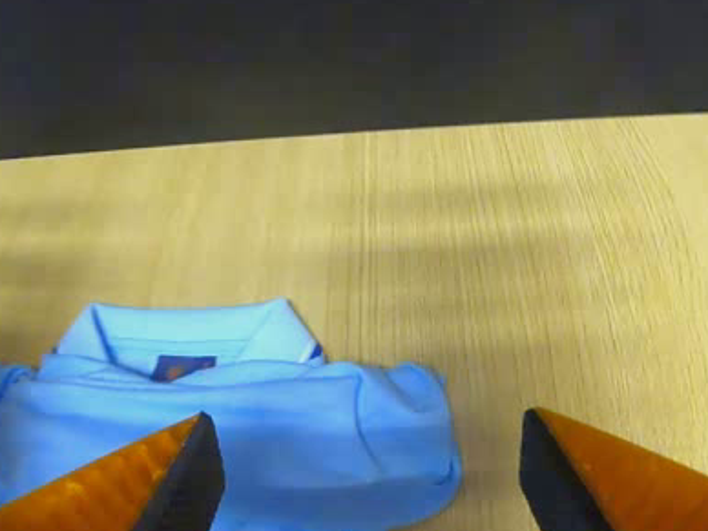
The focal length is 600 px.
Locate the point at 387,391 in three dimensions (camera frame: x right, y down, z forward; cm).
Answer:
(1.9, 8.3, 32.8)

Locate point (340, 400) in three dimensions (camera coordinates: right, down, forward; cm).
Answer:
(-0.8, 8.8, 32.4)

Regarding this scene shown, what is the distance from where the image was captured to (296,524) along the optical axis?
283mm

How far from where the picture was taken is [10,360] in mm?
375

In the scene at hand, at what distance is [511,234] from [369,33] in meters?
0.182

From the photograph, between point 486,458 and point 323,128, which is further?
point 323,128

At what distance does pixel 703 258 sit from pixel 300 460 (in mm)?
300

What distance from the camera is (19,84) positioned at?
37.7 cm

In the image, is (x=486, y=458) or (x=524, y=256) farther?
(x=524, y=256)

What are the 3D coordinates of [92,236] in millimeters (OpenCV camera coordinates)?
(-214, -21, 444)

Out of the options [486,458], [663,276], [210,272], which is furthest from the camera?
[210,272]

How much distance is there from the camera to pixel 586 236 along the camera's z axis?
1.258 ft

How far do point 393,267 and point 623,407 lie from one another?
18.3cm

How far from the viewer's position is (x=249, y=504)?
0.288m

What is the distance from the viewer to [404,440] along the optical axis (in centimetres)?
30.8

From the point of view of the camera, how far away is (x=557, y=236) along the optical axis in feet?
1.270

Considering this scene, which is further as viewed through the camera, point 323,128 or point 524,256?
point 323,128

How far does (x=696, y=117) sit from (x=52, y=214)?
1.889ft

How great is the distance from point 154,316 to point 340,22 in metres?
0.250

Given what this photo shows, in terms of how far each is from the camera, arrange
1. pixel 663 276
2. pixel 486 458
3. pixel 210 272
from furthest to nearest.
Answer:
pixel 210 272
pixel 663 276
pixel 486 458

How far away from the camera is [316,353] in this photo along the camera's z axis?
1.144ft

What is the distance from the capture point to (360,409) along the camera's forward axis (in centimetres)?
32.1

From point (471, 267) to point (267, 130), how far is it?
205 mm
